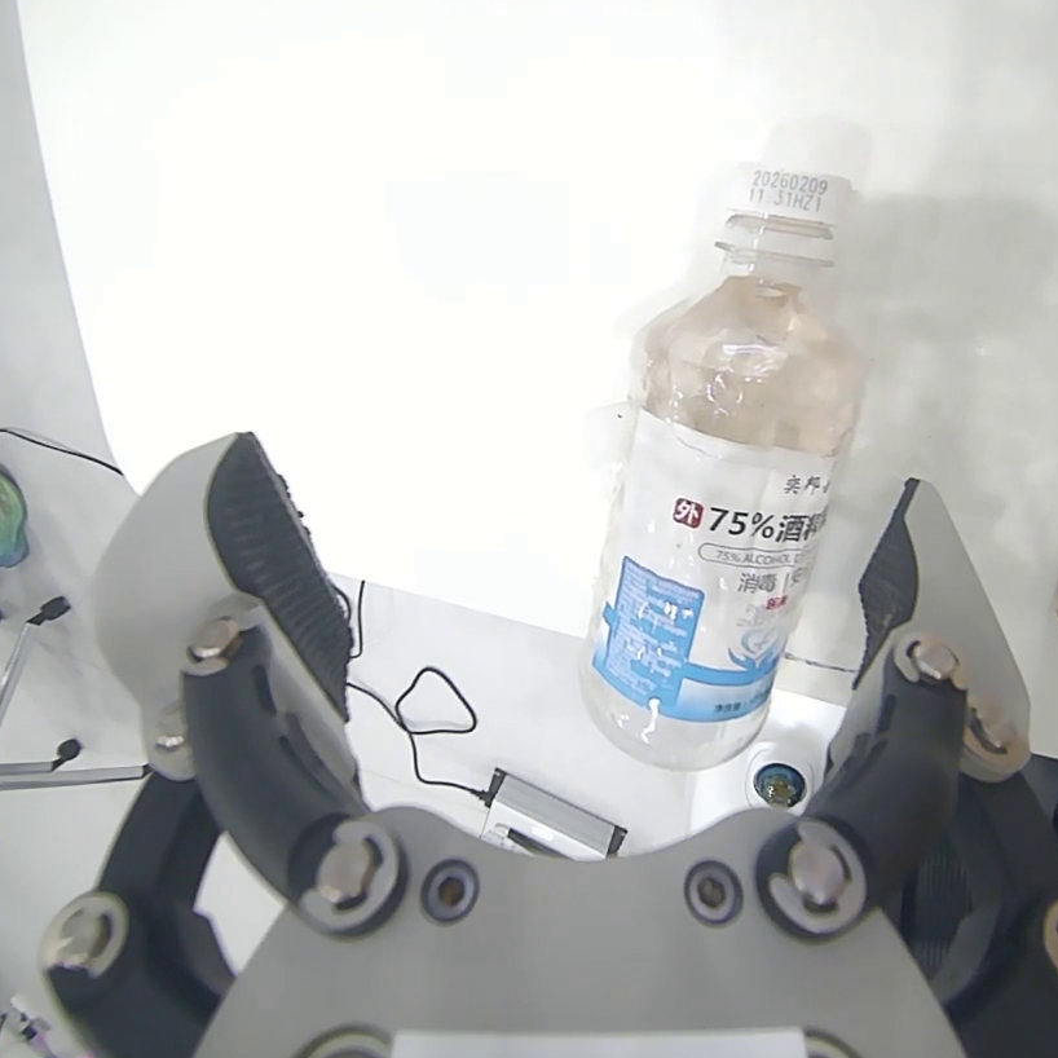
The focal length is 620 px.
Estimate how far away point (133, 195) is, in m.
0.26
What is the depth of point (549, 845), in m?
1.14
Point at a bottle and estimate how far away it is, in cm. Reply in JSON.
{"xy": [745, 380], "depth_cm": 15.5}
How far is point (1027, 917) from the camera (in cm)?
6.7
